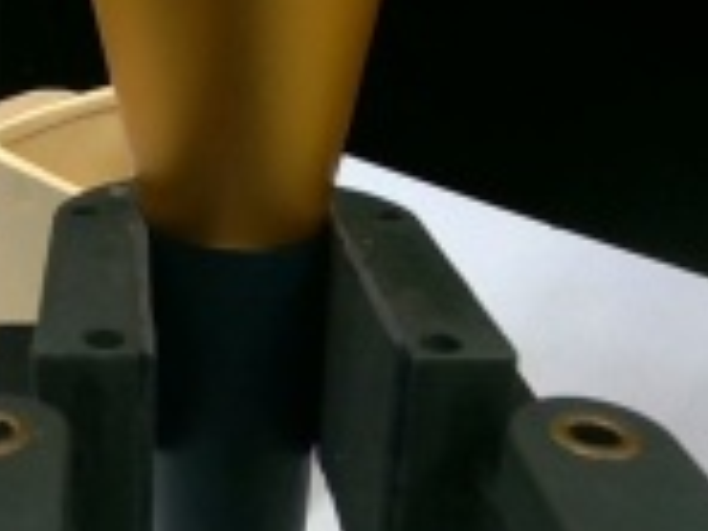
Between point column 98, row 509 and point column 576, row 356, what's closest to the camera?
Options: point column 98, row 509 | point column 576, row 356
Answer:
point column 98, row 509
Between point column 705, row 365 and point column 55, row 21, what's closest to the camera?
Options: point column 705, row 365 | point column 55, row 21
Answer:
point column 705, row 365
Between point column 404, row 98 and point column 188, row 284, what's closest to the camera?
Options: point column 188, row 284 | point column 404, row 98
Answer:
point column 188, row 284
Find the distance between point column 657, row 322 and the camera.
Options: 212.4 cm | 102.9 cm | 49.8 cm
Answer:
49.8 cm
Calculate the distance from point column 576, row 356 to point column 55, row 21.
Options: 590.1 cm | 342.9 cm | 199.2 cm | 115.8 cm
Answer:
115.8 cm
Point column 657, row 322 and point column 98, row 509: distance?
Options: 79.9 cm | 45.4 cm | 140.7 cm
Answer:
45.4 cm
